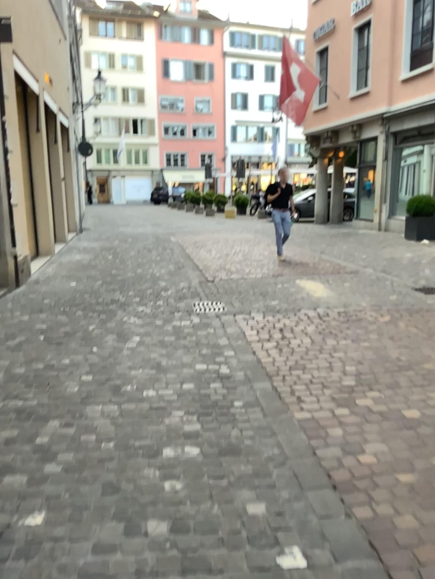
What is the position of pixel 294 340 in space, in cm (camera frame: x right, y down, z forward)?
(65, 44, 443)

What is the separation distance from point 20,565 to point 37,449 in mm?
893

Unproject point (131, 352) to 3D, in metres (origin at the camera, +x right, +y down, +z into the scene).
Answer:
(-0.69, 0.51, 4.14)

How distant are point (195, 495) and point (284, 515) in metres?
0.40

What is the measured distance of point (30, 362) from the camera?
3884 mm

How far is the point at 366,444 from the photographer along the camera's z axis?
9.03 ft

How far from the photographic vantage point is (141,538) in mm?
2004

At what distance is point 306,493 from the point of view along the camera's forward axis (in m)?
2.34

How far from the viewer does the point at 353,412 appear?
123 inches

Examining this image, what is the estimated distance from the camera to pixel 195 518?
84.0 inches

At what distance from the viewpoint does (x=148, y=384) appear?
361 centimetres

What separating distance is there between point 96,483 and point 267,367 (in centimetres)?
185

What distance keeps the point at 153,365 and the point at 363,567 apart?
7.65 feet

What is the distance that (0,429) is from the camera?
9.61 ft

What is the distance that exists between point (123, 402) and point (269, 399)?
94 centimetres

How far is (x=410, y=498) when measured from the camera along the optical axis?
89.4 inches

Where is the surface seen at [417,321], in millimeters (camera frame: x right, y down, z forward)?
(1833, 290, 4789)

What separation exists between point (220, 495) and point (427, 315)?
10.9 ft
